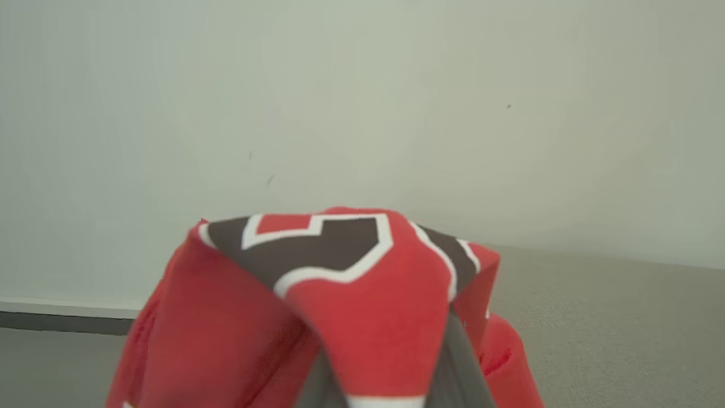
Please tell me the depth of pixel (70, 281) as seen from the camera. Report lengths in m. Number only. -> 0.713
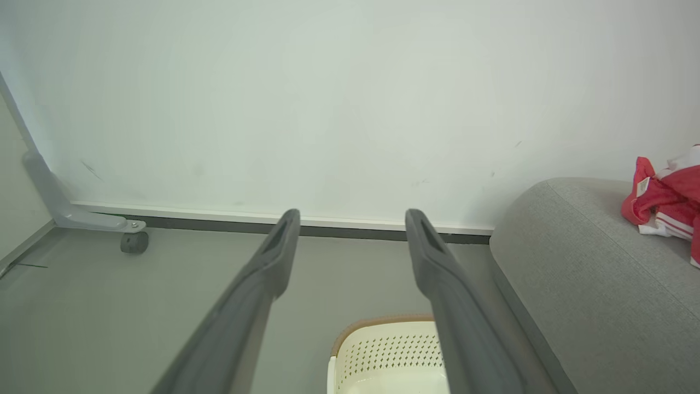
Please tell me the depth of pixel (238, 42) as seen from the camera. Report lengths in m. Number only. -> 0.490
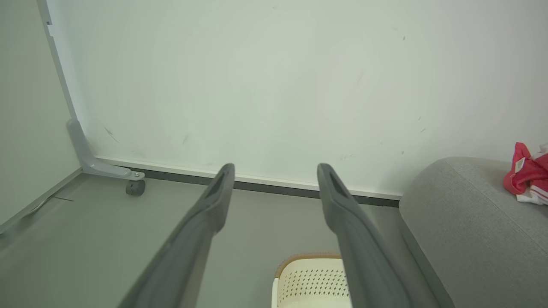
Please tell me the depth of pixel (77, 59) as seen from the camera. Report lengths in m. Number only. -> 0.559
